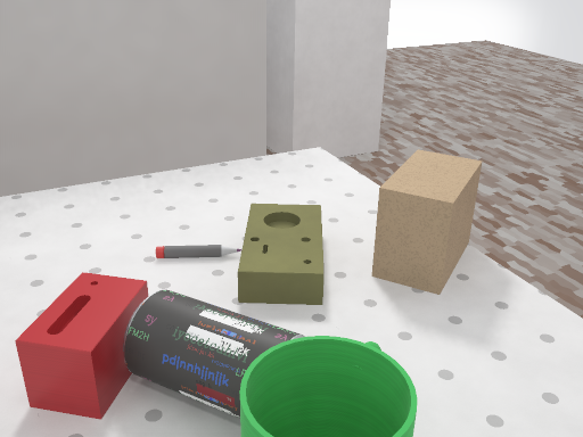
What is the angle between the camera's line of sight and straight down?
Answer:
About 64°.
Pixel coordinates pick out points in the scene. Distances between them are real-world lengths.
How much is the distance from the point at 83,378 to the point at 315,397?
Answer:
About 15.9 centimeters.
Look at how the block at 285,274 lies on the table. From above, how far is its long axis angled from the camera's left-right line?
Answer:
About 89°.
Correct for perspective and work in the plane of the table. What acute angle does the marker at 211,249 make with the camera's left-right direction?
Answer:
About 5°.
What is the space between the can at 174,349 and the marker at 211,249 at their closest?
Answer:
About 13.7 centimeters.
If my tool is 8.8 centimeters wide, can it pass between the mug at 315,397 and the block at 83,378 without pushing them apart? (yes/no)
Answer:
Yes.
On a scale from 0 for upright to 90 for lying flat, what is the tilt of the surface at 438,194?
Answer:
About 89°.
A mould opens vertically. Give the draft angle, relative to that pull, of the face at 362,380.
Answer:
About 0°.
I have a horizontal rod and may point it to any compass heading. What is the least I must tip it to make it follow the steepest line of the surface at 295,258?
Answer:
About 0°.
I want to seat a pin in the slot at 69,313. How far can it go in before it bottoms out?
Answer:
About 1.0 centimeters.
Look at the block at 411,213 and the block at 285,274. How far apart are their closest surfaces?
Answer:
About 4.9 centimeters.
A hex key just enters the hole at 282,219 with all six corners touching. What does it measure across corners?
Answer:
About 3.8 centimeters.
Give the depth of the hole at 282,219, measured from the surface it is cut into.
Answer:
About 1.1 centimeters.
